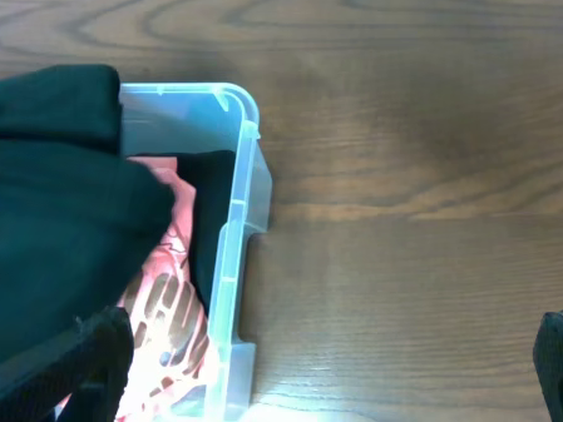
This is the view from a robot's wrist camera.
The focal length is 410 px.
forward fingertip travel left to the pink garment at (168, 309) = 17 centimetres
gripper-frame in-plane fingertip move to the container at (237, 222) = left: 6 centimetres; down: 6 centimetres
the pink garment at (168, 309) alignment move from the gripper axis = left: 13 centimetres; down: 13 centimetres
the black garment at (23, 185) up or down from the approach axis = down
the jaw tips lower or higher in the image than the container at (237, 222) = lower
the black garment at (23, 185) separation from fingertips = 29 centimetres
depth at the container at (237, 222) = 27 centimetres
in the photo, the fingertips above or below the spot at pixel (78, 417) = above
